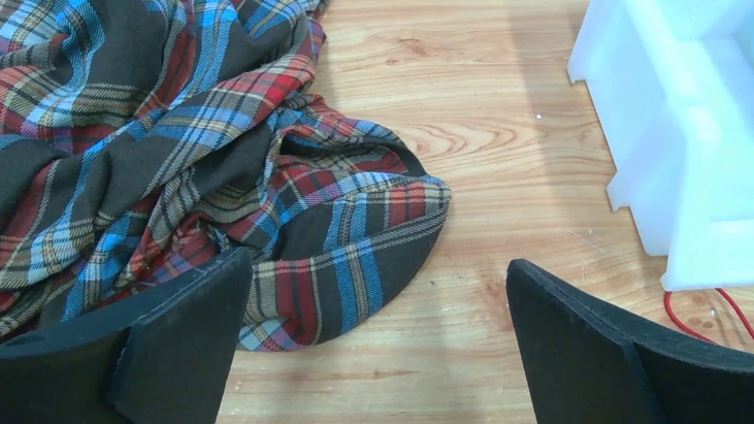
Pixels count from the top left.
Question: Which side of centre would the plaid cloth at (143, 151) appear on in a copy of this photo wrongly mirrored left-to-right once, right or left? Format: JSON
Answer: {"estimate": "right"}

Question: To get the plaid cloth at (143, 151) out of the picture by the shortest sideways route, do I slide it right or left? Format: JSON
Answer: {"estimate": "left"}

